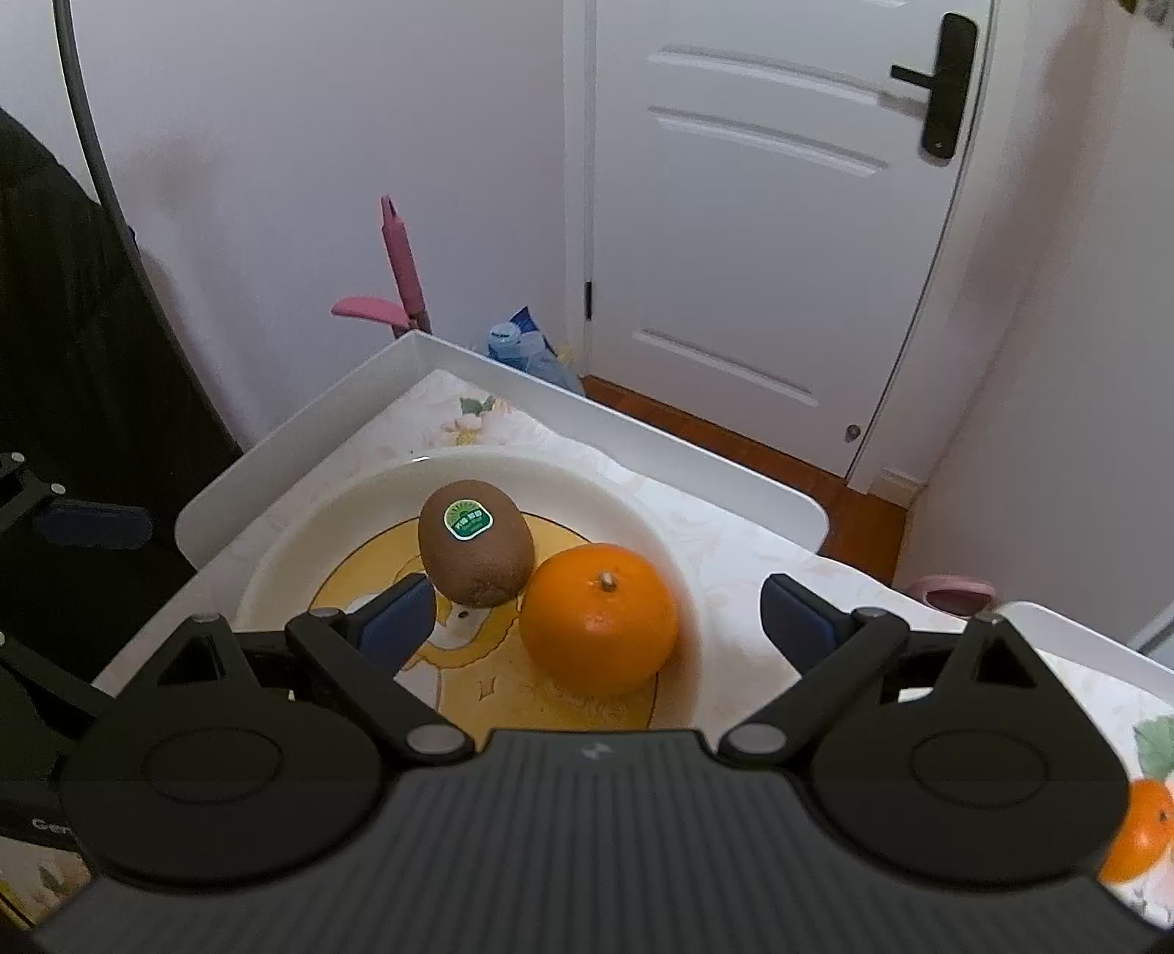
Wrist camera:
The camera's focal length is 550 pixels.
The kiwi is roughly 2 in across.
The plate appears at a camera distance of 9 in.
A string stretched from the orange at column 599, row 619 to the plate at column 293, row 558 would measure 6 in.
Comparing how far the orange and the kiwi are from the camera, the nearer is the orange.
